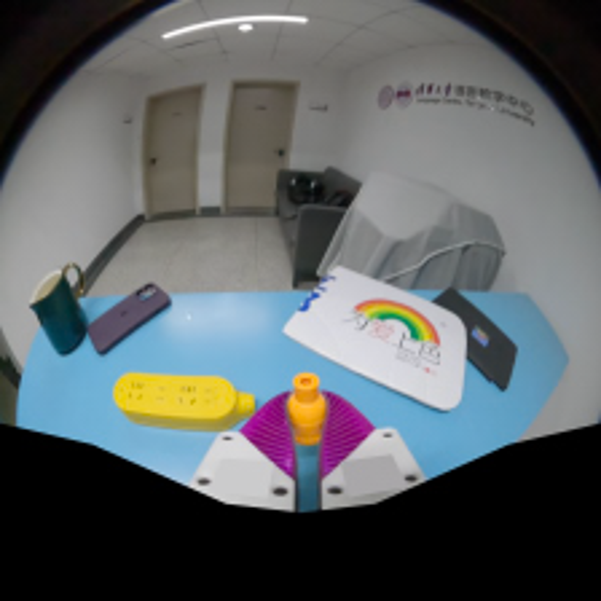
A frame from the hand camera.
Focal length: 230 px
**Question:** What distance is there between the point at (307,409) and the point at (492,215) in centimeters? Number only.
**Answer:** 131.3

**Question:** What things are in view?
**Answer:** A green mug, a purple phone, a yellow power strip, an orange object in a gripper, a white item with a rainbow, a dark flat item, a sofa and two doors.

**Question:** distance camera the point at (307,409)
Use centimeters. Number only.
**Answer:** 12.2

**Question:** What is the distance between the yellow power strip at (181,398) and the rainbow drawing at (406,317), measured point to point in centimeters? Number only.
**Answer:** 36.0

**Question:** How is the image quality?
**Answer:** Evenly lit, slightly soft, fisheye distortion

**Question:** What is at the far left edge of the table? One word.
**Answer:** Mug

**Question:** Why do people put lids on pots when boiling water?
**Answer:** A lid traps heat, so the water boils faster.

**Question:** From the camera's point of view, is the dark phone at (124,320) or the rainbow drawing at (406,317) farther away?
**Answer:** rainbow drawing

